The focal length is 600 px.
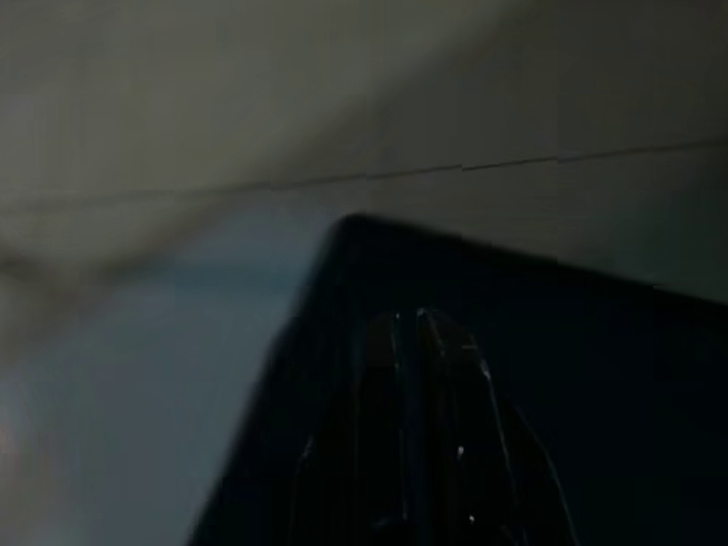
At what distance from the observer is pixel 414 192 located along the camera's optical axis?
85.5cm

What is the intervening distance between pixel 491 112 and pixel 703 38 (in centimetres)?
34.1

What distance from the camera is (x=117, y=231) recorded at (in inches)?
34.78

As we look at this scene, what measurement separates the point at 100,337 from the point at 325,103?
47.7 cm

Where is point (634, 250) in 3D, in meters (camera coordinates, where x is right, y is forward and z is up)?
(0.363, 0.796, 0.031)

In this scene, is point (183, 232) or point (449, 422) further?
point (183, 232)

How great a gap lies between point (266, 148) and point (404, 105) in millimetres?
220

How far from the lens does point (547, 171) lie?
2.766 ft

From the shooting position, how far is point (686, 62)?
0.873 m

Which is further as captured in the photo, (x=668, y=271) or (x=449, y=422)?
(x=668, y=271)

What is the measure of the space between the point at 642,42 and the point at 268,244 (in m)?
0.639

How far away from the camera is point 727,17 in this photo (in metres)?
0.881

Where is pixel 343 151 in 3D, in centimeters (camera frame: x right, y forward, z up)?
(-3.1, 89.4, 18.3)

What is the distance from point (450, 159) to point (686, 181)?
330 mm

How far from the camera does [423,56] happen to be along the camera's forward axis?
0.936 m

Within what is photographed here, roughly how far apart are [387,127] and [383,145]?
3.2cm

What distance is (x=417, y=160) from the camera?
2.860ft

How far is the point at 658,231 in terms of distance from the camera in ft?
2.651

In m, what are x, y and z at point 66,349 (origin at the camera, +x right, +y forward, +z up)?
(-0.415, 0.832, -0.106)

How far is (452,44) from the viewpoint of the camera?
0.937m
